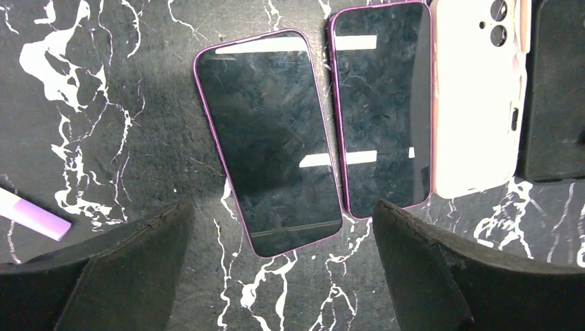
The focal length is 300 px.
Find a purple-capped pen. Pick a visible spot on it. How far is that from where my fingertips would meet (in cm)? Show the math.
Where the fingertips would meet: pixel (282, 203), depth ≈ 14.9 cm
Purple-capped pen: pixel (18, 210), depth ≈ 16.9 cm
Forward = object depth - fingertip depth = 16.9 - 14.9 = 2.0 cm
Right of the fingertips ≈ -15.1 cm
Down from the fingertips ≈ 0.7 cm
Total distance = √(forward² + right² + down²) = √(2.0² + (-15.1)² + 0.7²) = 15.2 cm
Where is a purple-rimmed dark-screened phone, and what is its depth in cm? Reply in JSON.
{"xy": [254, 75], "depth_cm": 18.0}
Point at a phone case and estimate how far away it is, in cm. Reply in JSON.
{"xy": [480, 68], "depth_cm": 22.1}
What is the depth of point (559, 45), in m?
0.24
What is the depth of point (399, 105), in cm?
20.9
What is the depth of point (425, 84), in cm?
20.9
